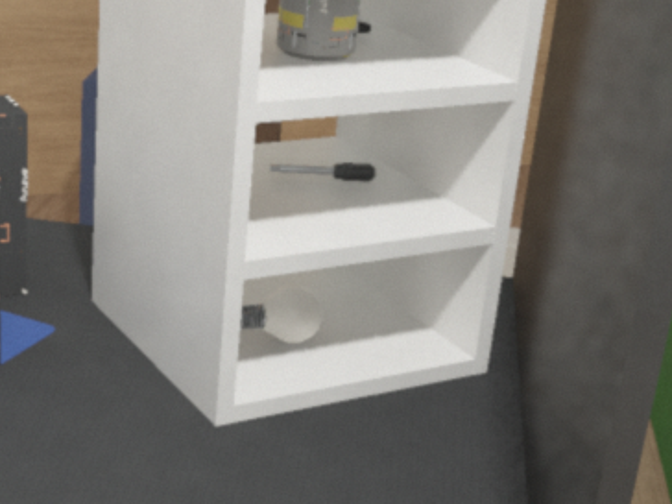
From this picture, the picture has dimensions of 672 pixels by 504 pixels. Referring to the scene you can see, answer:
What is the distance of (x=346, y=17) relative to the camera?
1.302 meters

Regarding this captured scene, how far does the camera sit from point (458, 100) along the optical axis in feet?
4.189

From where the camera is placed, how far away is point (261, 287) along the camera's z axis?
1.531m

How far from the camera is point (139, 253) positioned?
136.9cm

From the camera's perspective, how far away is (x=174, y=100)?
1.257 m

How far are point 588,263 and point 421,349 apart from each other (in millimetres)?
432

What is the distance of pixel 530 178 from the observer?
1607 mm

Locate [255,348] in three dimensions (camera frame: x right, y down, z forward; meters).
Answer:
(-0.081, 0.097, 1.386)

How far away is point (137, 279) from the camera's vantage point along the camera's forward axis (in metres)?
1.381

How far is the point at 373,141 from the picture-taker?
1.524 meters

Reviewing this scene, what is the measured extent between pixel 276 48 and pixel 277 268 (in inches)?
9.30

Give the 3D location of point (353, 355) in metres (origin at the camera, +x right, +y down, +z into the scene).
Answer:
(0.018, 0.104, 1.393)
